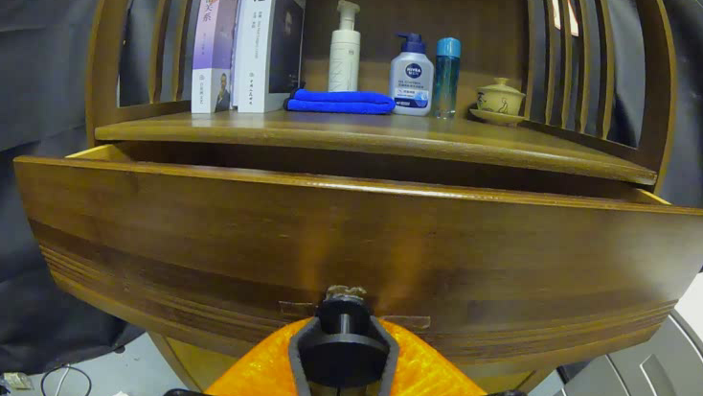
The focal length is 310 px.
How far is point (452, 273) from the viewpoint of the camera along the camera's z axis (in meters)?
0.140

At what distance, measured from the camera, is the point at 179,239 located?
14.5 cm

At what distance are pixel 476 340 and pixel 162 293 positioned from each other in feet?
0.623

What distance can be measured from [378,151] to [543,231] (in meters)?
0.125

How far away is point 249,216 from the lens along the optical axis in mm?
136

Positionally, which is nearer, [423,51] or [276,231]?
[276,231]

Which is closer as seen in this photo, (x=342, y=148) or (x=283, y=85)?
(x=342, y=148)

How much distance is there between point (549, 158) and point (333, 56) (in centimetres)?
34.0

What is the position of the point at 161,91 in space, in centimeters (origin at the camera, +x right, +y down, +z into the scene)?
(-24.4, -15.6, 32.8)

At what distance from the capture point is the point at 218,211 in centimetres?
13.7

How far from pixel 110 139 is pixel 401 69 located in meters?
0.371

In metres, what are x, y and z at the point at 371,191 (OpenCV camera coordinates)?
(0.008, -0.003, 0.128)

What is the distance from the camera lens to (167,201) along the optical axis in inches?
5.39

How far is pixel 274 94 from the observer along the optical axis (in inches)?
14.59

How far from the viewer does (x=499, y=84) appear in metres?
0.422

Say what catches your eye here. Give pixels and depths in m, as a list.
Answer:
- white book (268, 27): 0.309 m
- NIVEA pump bottle (412, 76): 0.398 m
- lidded ceramic cup (500, 97): 0.405 m
- desk (402, 136): 0.213 m
- purple-spined book (215, 41): 0.314 m
- folded blue cloth (341, 101): 0.377 m

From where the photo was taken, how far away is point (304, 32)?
1.598ft

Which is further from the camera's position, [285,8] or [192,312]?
[285,8]
